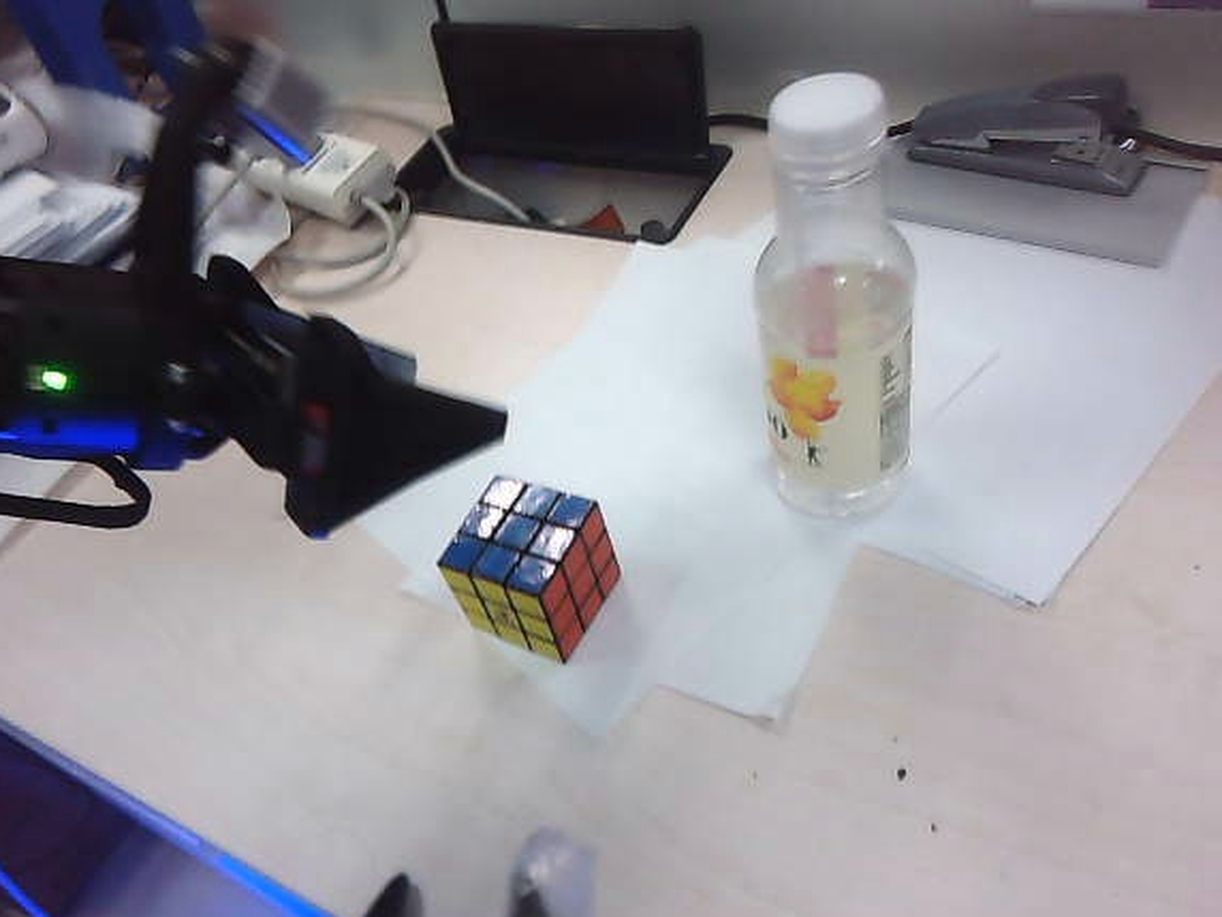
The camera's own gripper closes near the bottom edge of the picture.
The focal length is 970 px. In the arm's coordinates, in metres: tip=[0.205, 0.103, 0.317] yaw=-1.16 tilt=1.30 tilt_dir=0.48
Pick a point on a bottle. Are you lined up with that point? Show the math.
Bottle: pixel (834, 276)
Going straight down, the gripper lands: below the picture
Error right in the picture ~ 0.081 m
Error up in the picture ~ 0.286 m
Picture right, in the arm's axes = (cos(yaw), sin(yaw)) = (cos(-1.16), sin(-1.16)) = (0.399, -0.917)
Picture up, in the arm's axes = (-sin(yaw), cos(yaw)) = (0.917, 0.399)
Move = error right * picture right + error up * picture up = 0.081 * (0.399, -0.917) + 0.286 * (0.917, 0.399) = (0.295, 0.040) m
Goal = tip + move = (0.205, 0.103) + (0.295, 0.040) = (0.500, 0.143) m
Length of the move = sqrt(0.295**2 + 0.040**2) = 0.298 m
Lined up (within 0.02 m)? 0.298 >= 0.02, so no
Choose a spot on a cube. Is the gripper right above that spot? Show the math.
Cube: pixel (530, 567)
Going straight down, the gripper lands: below the picture
Error right in the picture ~ -0.061 m
Error up in the picture ~ 0.235 m
Picture right, in the arm's axes = (cos(yaw), sin(yaw)) = (cos(-1.16), sin(-1.16)) = (0.399, -0.917)
Picture up, in the arm's axes = (-sin(yaw), cos(yaw)) = (0.917, 0.399)
Move = error right * picture right + error up * picture up = -0.061 * (0.399, -0.917) + 0.235 * (0.917, 0.399) = (0.191, 0.150) m
Goal = tip + move = (0.205, 0.103) + (0.191, 0.150) = (0.396, 0.253) m
Length of the move = sqrt(0.191**2 + 0.150**2) = 0.243 m
Lined up (within 0.02 m)? 0.243 >= 0.02, so no
